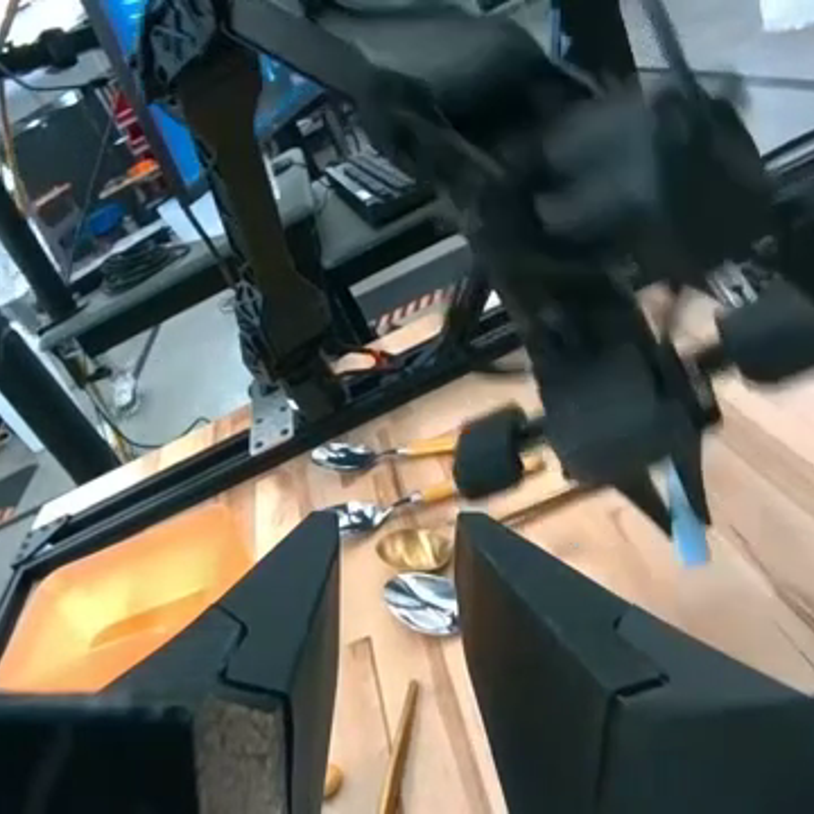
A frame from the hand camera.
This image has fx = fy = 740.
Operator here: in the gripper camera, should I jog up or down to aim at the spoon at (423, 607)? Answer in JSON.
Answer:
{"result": "down"}
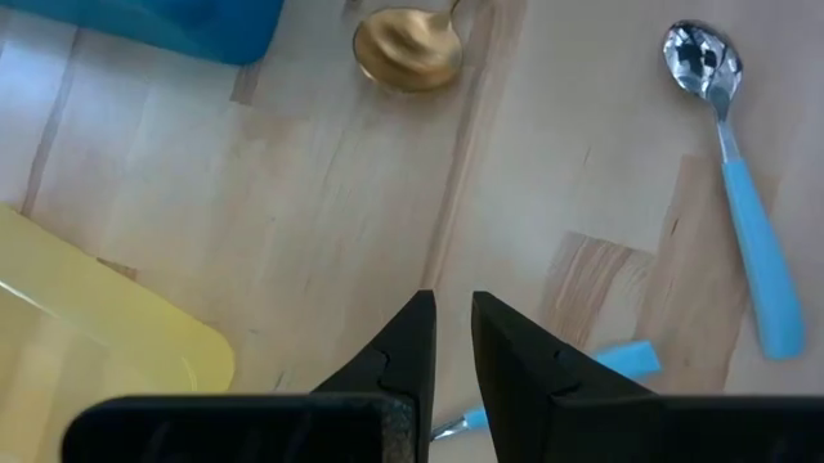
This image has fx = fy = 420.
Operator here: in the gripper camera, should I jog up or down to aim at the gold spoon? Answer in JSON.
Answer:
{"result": "up"}
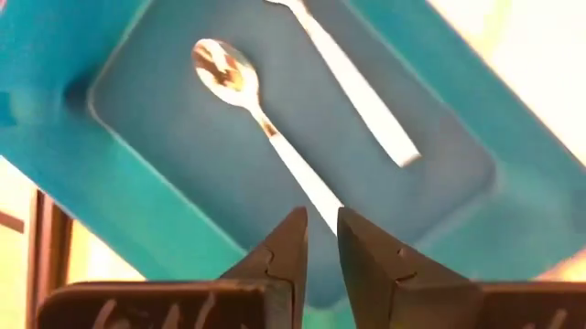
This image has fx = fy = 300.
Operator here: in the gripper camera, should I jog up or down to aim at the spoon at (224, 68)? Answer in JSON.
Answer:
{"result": "up"}
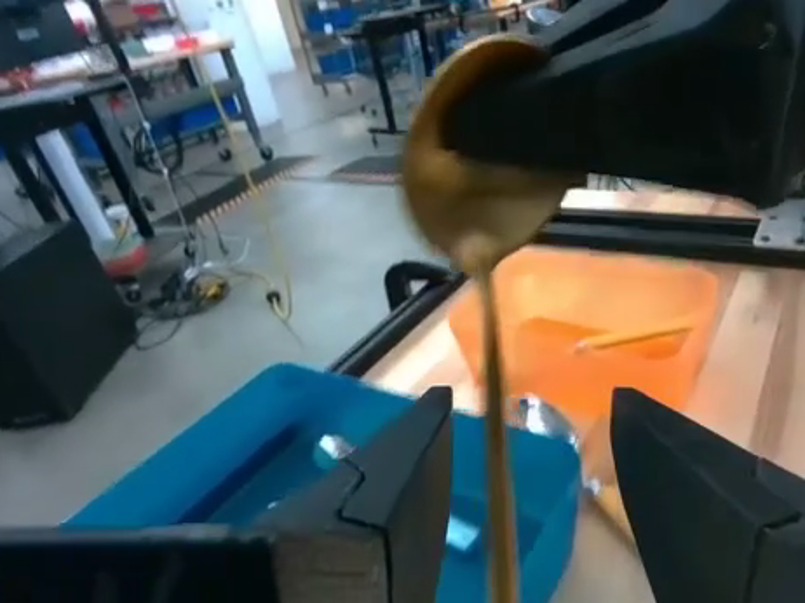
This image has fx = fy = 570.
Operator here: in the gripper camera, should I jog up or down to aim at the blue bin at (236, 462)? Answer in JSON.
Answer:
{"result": "down"}
